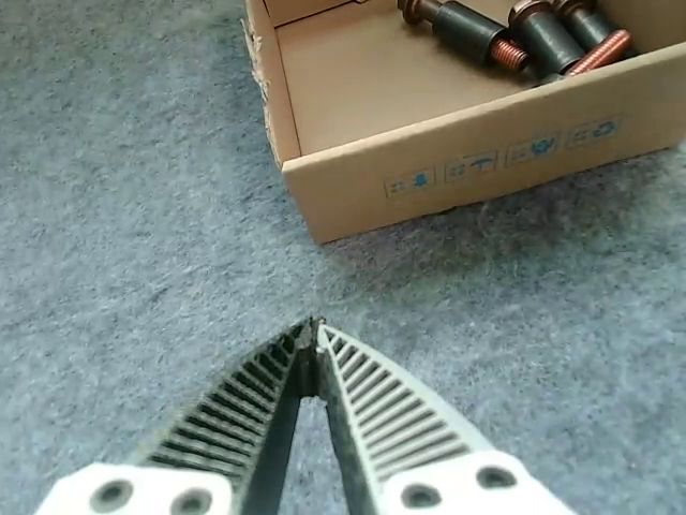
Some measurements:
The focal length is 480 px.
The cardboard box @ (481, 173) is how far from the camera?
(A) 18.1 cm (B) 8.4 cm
A
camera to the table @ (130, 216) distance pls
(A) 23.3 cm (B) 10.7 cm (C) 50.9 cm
A
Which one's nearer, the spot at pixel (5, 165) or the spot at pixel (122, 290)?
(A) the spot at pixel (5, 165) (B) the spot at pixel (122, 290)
B
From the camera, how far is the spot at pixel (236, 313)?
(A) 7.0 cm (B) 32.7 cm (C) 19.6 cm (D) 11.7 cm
C
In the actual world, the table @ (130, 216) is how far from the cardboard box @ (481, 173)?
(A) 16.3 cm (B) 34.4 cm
A
